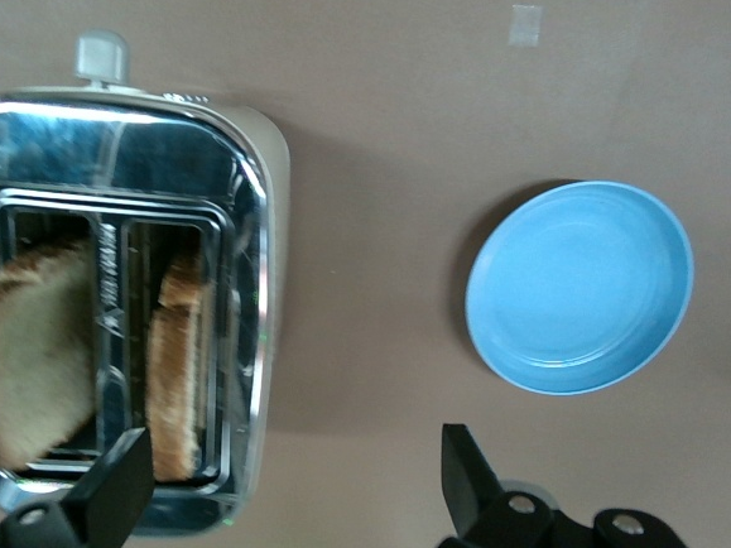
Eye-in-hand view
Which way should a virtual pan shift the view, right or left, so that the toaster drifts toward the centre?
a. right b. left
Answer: b
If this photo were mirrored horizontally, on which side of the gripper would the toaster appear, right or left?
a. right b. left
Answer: a
